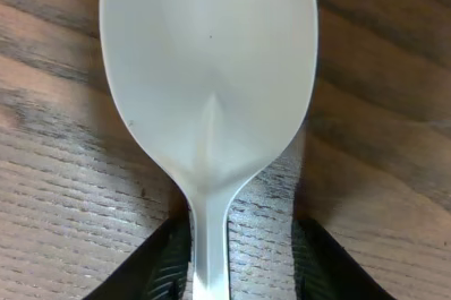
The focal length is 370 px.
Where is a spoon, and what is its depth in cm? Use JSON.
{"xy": [209, 2], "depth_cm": 6.7}
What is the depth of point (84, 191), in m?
0.091
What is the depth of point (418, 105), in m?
0.082
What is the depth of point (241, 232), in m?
0.096
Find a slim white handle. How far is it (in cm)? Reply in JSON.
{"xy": [204, 264], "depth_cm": 9.1}
